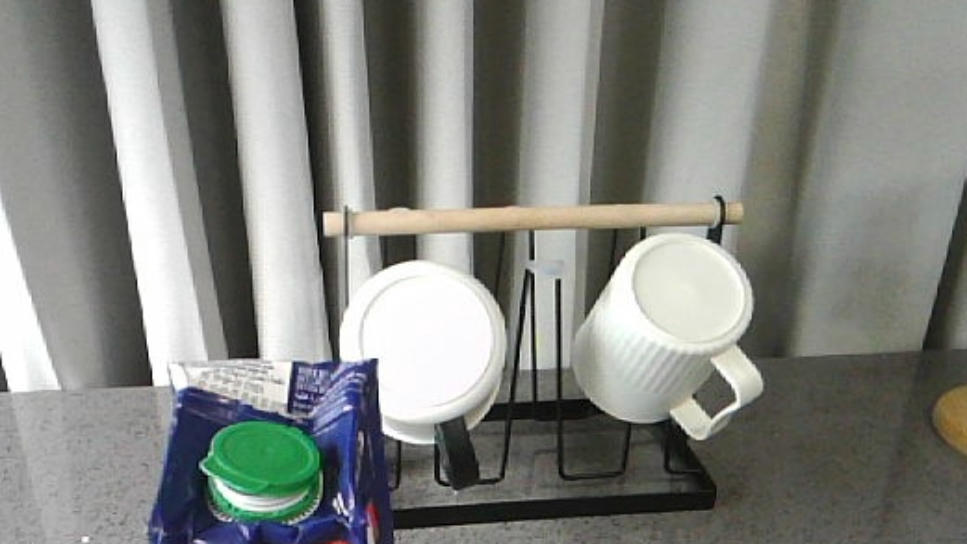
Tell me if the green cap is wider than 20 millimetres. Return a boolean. true
